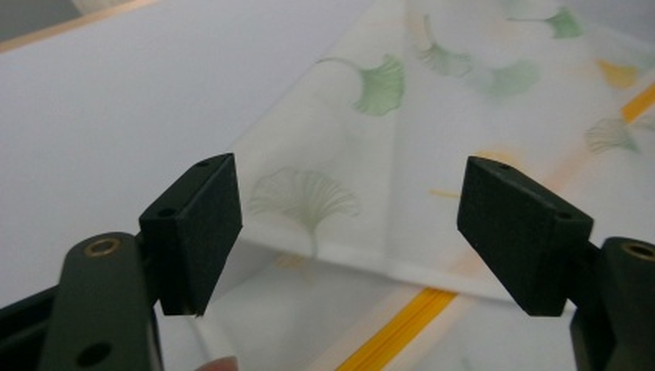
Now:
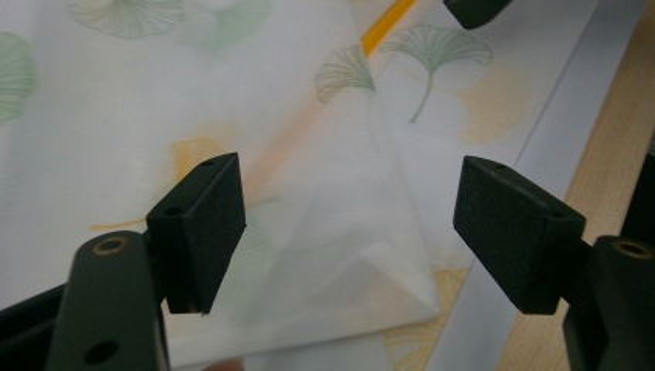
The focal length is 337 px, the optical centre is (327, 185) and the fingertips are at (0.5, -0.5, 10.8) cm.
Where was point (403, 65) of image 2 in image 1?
[653, 138]
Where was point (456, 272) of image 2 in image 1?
out of view
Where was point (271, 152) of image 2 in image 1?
[555, 176]
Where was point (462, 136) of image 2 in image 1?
out of view
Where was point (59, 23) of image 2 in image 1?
[409, 55]
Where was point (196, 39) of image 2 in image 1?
[481, 85]
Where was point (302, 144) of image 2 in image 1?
[579, 177]
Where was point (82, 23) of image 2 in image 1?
[419, 59]
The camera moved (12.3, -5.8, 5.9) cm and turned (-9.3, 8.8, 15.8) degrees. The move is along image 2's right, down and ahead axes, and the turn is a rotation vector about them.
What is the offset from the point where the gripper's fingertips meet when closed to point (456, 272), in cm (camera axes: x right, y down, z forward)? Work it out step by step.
In image 1: out of view, so can't triangulate
Depth by eye ≈ 13.5 cm
Right of the camera = (x − centre x) × depth ÷ focal length = (456 − 327) × 13.5 ÷ 337 = 5.2 cm
Down from the camera = (y − centre y) × depth ÷ focal length = (272 − 185) × 13.5 ÷ 337 = 3.5 cm
From the fingertips = (right, down, depth) − fingertips = (5.2, 3.5, 13.5) − (0.5, -0.5, 10.8) = (4.7, 4.0, 2.7) cm
Between the fingers? no
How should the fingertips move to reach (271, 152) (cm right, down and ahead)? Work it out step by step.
In image 1: (555, 176)
Lens distortion: small
Corrected for the turn = (555, 176) rotated by (9.3, -8.8, -15.8) degrees = (475, 72)
Shift in x = 475 − 271 = 204 px
Pixels from centre = 475 − 327 = 148 px
Depth = (focal length × move right − pixels from centre × move ahead) ÷ shift = (337 × 12.3 − 148 × 5.9) ÷ 204 = (4145.1 − 873.2) ÷ 204 = 3271.9 ÷ 204 = 16.0 cm
Right of the camera = (x − centre x) × depth ÷ focal length = (271 − 327) × 16.0 ÷ 337 = -2.7 cm
Down from the camera = (y − centre y) × depth ÷ focal length = (152 − 185) × 16.0 ÷ 337 = -1.6 cm
From the fingertips = (right, down, depth) − fingertips = (-2.7, -1.6, 16.0) − (0.5, -0.5, 10.8) = (-3.2, -1.1, 5.2) cm
Between the fingers? no
